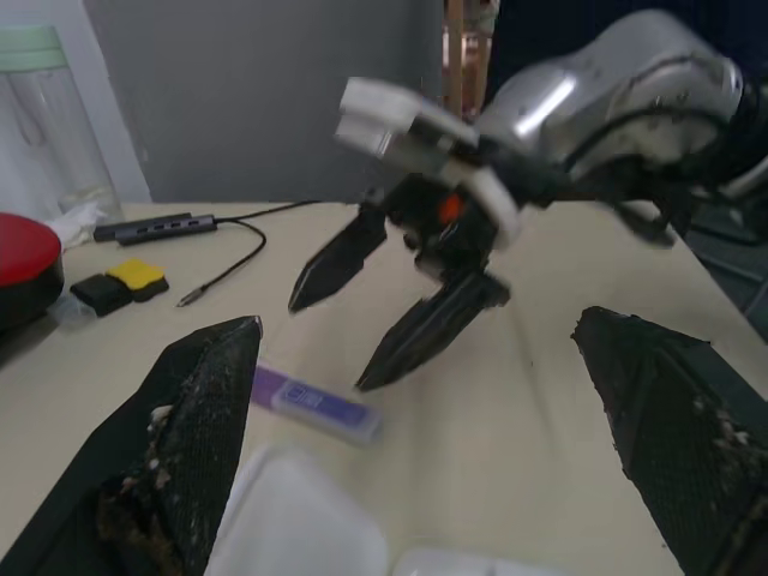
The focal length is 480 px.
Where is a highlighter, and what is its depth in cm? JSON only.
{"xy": [313, 403], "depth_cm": 32.7}
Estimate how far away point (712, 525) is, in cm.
6.3
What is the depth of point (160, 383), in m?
0.069
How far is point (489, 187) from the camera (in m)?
0.208
